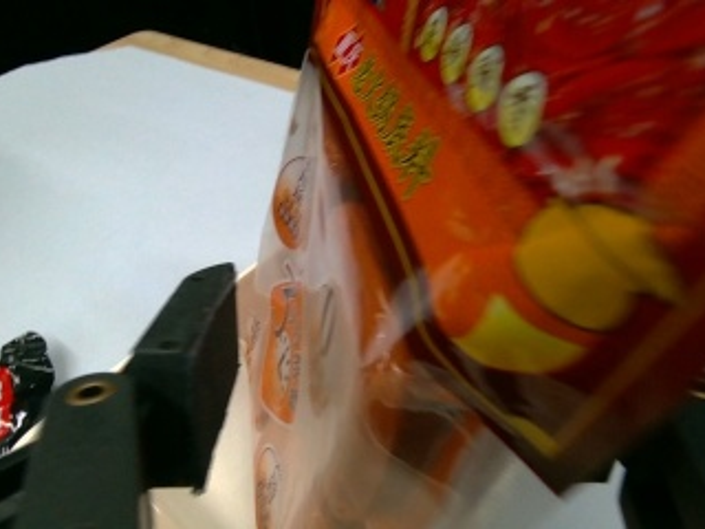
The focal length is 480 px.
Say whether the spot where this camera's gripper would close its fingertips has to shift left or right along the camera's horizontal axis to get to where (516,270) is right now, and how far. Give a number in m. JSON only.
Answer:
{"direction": "right", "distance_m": 0.019}

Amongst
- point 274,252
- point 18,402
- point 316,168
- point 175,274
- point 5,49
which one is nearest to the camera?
point 316,168

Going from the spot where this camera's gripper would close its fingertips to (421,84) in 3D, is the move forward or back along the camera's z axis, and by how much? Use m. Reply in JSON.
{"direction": "back", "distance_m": 0.021}

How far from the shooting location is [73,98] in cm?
48.5

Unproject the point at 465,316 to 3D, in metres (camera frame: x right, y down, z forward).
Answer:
(0.015, 0.007, 0.064)

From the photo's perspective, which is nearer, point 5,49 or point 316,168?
point 316,168

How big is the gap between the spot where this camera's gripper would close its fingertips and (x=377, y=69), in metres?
0.06

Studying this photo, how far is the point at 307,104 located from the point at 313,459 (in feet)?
0.38

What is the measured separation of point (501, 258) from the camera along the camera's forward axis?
0.06m

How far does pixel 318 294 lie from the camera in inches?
5.07

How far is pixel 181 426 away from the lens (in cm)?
7.0

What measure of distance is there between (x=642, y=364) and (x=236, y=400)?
21.5cm

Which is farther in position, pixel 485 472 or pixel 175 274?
pixel 175 274

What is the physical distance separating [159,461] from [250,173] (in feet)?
1.09

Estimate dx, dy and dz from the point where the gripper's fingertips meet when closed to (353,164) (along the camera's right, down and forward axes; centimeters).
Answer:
(-0.1, -3.1, 0.3)

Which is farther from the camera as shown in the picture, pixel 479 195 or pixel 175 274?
pixel 175 274

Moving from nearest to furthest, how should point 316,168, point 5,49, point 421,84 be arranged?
1. point 421,84
2. point 316,168
3. point 5,49

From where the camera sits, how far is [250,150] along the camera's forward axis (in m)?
0.40

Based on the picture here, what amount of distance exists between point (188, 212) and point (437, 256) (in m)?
0.31

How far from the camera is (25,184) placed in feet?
1.25

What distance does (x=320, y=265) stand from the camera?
0.13 meters

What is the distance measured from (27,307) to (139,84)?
1.014ft

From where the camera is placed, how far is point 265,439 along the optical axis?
0.574ft

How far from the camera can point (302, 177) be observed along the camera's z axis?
16.4 centimetres

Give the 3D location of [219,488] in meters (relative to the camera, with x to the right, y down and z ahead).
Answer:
(-0.059, 0.099, 0.208)

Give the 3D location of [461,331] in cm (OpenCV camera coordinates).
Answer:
(1.4, 0.9, 6.4)
